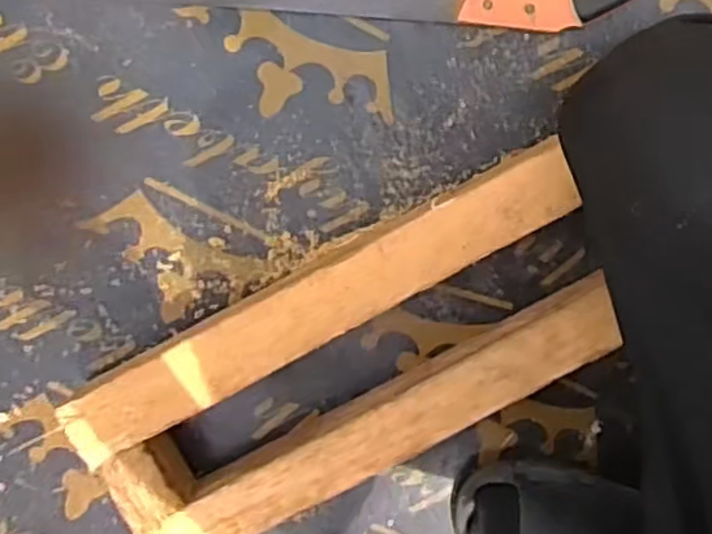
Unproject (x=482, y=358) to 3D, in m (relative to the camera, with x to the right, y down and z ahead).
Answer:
(0.097, 0.066, 0.583)

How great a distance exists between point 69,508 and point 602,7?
1.884 feet

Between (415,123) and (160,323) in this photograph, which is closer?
(415,123)

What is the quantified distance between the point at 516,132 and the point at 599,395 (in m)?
0.224

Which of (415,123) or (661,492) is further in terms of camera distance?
(415,123)

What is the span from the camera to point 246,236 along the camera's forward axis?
630 millimetres

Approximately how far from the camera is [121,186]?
63.4 cm

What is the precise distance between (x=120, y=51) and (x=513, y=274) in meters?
0.339

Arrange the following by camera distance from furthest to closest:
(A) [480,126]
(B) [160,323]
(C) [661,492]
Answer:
(B) [160,323], (A) [480,126], (C) [661,492]

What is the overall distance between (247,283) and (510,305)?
0.674ft

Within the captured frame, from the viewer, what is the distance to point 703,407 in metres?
0.378

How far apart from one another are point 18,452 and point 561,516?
0.435 metres

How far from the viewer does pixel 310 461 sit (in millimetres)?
612

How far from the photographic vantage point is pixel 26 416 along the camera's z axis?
69.3cm

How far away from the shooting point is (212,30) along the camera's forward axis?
0.594 metres

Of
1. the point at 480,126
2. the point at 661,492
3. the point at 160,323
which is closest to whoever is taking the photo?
the point at 661,492

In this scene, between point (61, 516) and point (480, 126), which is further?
point (61, 516)

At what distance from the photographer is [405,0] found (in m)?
0.567

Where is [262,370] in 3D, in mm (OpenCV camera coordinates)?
(-60, 70, 595)

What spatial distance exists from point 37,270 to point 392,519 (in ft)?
1.118

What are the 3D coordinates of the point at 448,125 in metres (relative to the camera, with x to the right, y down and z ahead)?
(0.073, -0.109, 0.589)

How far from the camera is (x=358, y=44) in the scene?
0.580 metres

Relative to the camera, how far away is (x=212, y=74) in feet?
1.976
